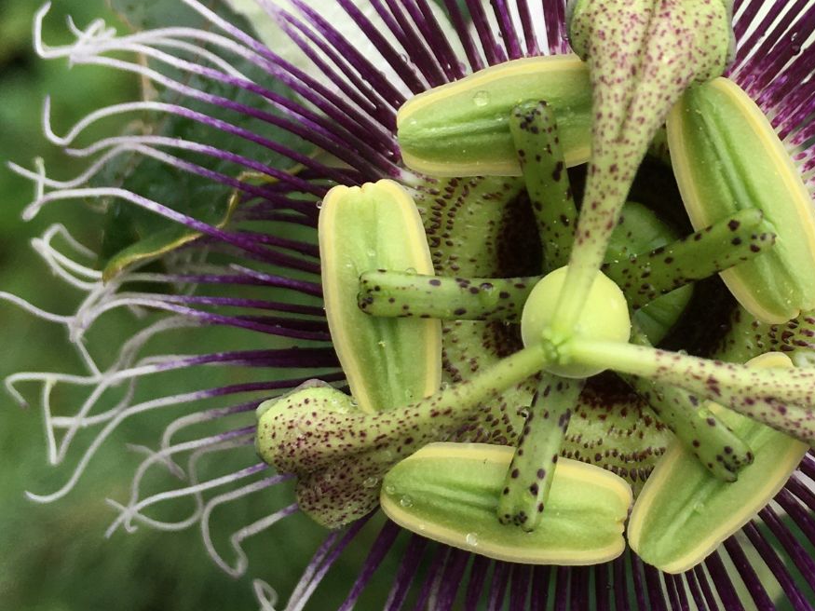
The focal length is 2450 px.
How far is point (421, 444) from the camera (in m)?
0.13
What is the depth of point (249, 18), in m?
0.15
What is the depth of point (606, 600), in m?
0.14
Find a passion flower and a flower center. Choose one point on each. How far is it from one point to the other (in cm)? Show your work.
Passion flower: pixel (649, 258), depth ≈ 13.7 cm
Flower center: pixel (591, 310), depth ≈ 12.9 cm
Difference across the image ≈ 0.4 cm
Depth difference = 13.7 - 12.9 = 0.8 cm
Distance = √(difference across the image² + depth difference²) = √(0.4² + 0.8²) = 0.9 cm
